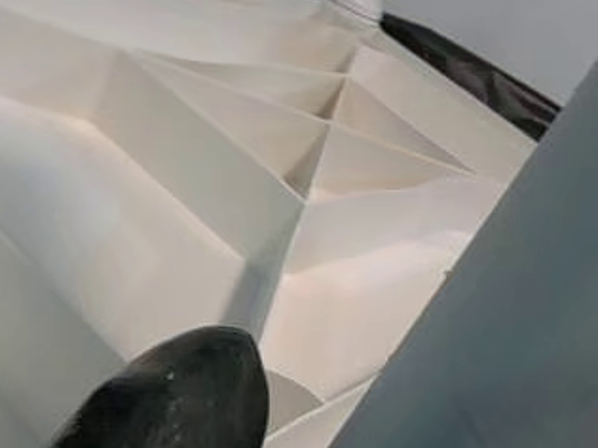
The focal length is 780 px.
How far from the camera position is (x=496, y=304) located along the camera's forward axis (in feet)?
0.210

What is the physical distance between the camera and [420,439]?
6.5 cm

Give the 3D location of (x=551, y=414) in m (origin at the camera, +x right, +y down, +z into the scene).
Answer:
(0.020, 0.015, 0.059)

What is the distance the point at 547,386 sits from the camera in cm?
5.9

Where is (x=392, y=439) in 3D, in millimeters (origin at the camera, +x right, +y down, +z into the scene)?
(8, 19, 67)

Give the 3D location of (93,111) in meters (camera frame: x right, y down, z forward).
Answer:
(-0.057, -0.032, 0.232)

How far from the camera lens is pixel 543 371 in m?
0.060

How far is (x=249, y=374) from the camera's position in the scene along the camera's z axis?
9.1cm

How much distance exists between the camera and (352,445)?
0.235ft

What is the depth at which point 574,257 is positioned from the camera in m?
0.060

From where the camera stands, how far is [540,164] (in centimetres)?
6.8

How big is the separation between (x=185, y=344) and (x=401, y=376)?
28 mm

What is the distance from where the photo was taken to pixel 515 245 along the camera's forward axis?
6.5 cm
